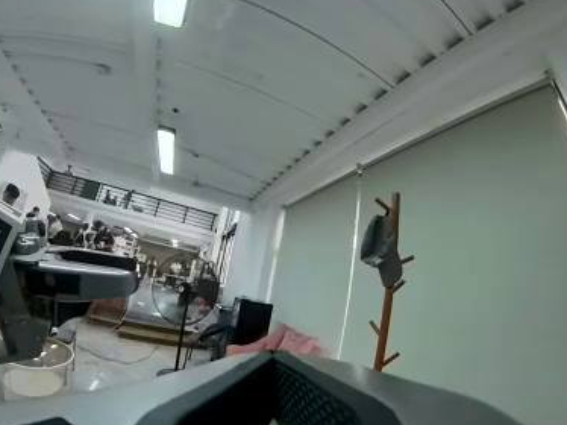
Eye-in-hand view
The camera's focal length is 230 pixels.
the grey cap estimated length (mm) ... 269
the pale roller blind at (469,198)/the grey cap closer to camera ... grey cap
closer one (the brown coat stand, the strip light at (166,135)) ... brown coat stand
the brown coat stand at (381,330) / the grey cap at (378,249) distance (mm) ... 319
